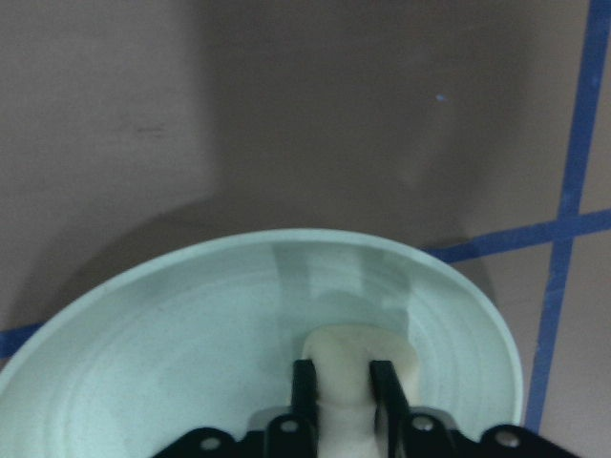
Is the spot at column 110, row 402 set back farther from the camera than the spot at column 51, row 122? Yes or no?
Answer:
Yes
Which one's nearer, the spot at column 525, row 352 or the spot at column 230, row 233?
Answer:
The spot at column 230, row 233
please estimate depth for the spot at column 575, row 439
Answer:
24.1 cm
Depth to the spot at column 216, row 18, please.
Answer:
12.3 cm
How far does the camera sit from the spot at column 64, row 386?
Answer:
14.8 cm
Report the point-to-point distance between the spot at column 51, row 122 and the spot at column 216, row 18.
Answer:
5.5 cm
